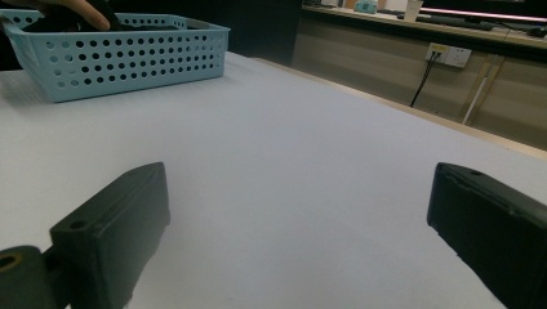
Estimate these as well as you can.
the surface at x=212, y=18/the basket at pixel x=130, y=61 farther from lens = The surface at x=212, y=18
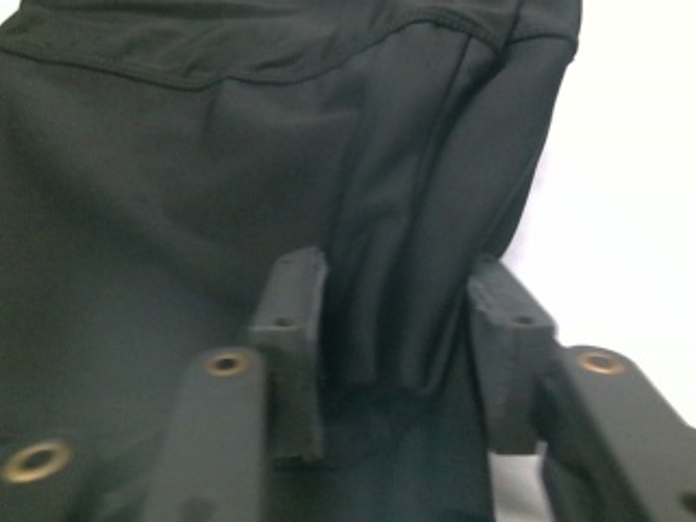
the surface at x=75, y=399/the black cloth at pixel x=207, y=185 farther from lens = The black cloth at pixel x=207, y=185
